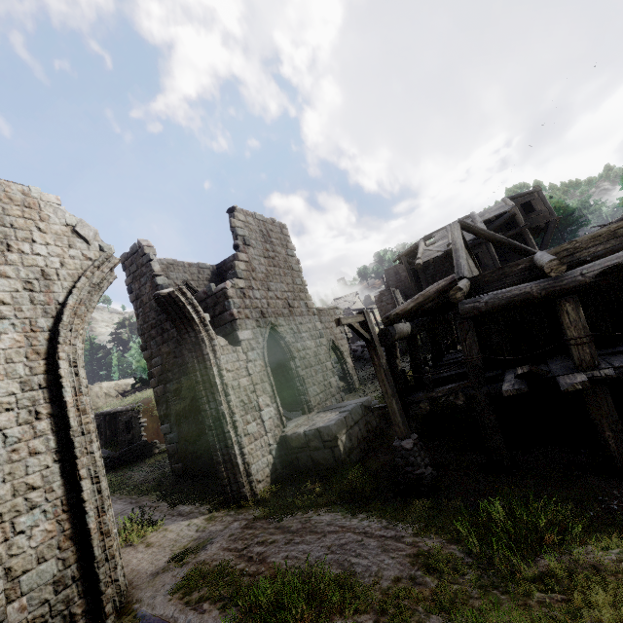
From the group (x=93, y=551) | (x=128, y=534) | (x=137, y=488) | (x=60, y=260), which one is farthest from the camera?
(x=137, y=488)

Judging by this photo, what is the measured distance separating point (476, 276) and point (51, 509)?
1215cm

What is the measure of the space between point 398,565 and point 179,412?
10.4 m

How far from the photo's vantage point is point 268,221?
15883mm

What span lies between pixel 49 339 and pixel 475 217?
26867mm

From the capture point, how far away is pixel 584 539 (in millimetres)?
5012

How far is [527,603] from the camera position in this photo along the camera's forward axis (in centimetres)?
426

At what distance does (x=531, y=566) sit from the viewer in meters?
4.55

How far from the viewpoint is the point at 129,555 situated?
7723mm

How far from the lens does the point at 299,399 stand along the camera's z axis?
13.3 meters

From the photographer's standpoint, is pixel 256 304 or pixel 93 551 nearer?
pixel 93 551

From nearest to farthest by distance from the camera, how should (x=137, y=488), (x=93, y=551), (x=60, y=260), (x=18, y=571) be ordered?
(x=18, y=571)
(x=93, y=551)
(x=60, y=260)
(x=137, y=488)

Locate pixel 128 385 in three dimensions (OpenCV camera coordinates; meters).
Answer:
(-23.34, 9.47, 39.62)

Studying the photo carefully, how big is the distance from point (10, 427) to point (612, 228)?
14.5 metres

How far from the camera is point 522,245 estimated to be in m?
14.5

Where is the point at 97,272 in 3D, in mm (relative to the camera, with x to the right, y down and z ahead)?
(-5388, -994, 7855)

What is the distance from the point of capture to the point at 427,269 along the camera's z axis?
941 inches

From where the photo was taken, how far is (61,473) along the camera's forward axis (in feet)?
19.8

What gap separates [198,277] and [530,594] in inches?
704

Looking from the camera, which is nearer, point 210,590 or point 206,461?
point 210,590

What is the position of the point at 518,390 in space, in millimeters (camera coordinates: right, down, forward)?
(4651, 1784, 7004)

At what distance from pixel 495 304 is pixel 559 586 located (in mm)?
5570

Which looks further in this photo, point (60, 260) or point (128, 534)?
point (128, 534)
